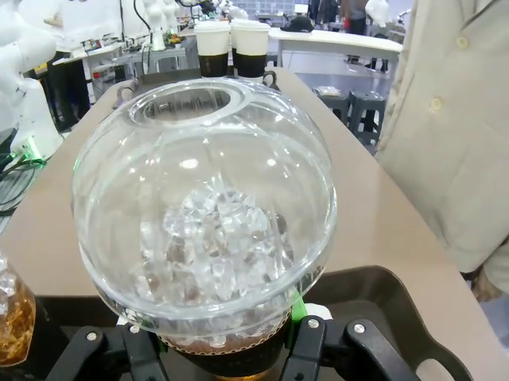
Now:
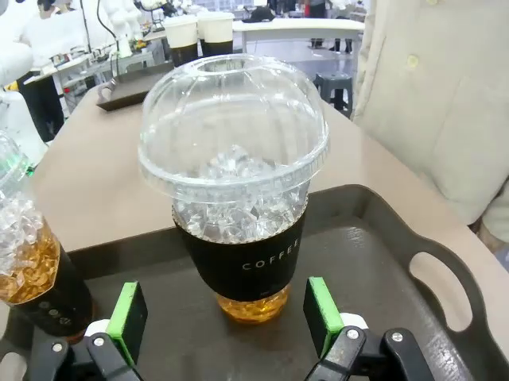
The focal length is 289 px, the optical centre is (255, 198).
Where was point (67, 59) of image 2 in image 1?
[99, 46]
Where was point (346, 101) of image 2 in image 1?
[376, 123]
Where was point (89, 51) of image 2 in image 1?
[122, 40]
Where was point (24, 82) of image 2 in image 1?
[53, 63]
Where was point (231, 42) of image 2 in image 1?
[263, 55]
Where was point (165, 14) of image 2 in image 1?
[203, 11]
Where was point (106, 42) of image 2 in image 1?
[140, 32]
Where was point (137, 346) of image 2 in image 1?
on the gripper
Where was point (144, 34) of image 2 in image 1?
[181, 28]
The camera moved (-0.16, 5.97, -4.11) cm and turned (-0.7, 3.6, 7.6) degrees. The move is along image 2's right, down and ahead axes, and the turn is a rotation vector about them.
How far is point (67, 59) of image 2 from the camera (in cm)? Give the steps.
Same point in image 1: (99, 46)
Lens distortion: too large to triangulate
Depth by eye ≈ 184.7 cm
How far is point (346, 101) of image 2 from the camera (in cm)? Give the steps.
Same point in image 1: (376, 123)
Lens distortion: too large to triangulate
Depth by eye ≈ 243.4 cm
